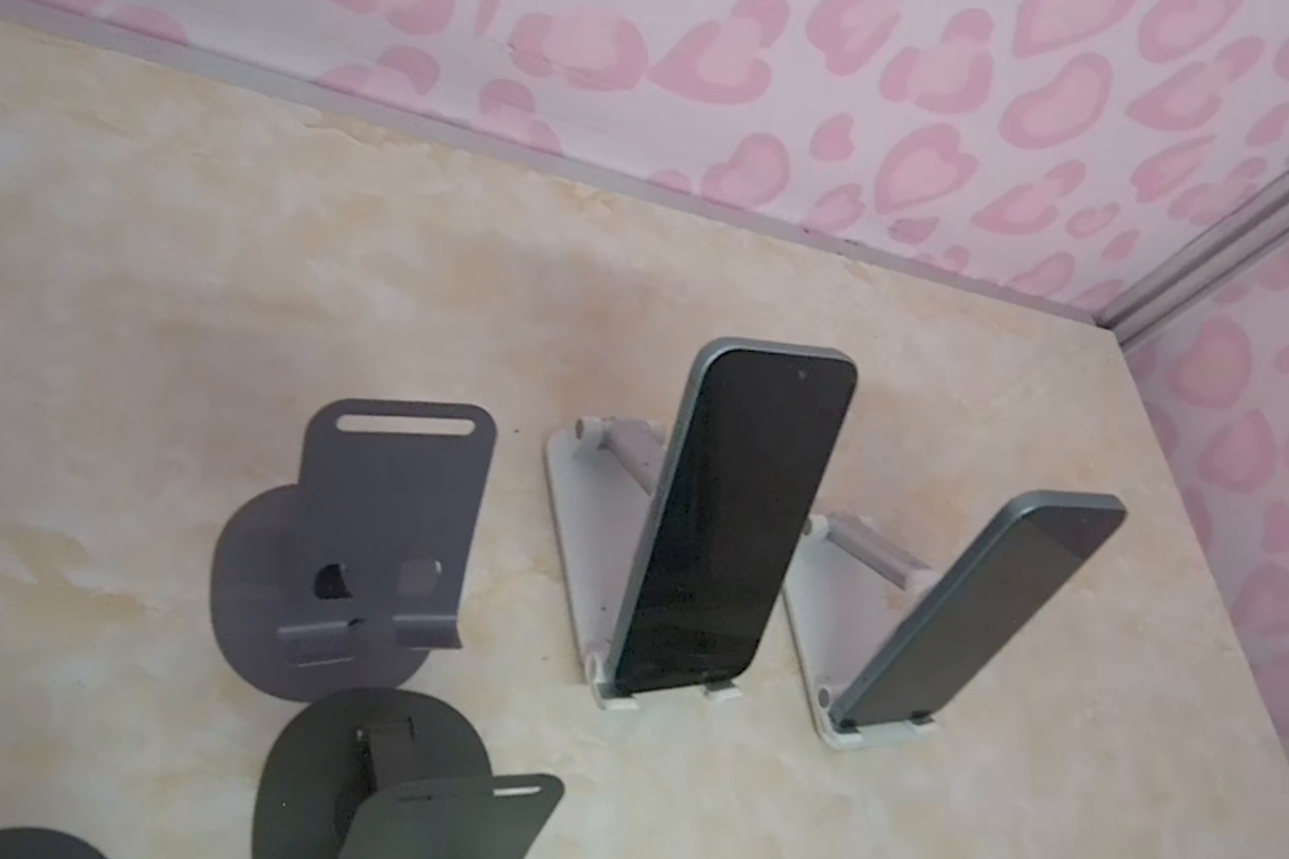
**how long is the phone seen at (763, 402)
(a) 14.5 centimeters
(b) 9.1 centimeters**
(a)

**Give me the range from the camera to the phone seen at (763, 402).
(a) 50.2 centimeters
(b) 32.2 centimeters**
(b)

